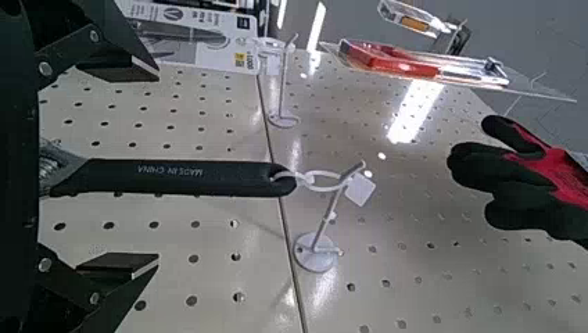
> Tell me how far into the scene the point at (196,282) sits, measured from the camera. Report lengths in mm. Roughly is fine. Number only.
195
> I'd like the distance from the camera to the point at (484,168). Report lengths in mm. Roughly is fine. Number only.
186
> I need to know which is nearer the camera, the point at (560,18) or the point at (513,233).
point at (513,233)
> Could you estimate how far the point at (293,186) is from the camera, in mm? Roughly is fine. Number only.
154
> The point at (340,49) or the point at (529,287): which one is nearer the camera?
point at (529,287)
